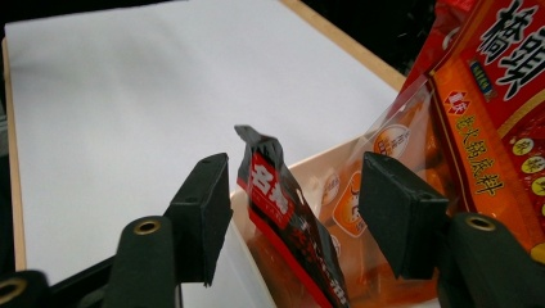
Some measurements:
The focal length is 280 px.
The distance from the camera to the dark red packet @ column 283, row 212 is 151 millimeters.
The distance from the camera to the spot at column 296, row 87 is 432 millimeters.
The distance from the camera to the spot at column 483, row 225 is 64 millimeters.
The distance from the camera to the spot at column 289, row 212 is 148 millimeters.
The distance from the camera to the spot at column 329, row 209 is 254 millimeters.
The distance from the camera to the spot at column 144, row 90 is 399 millimeters.
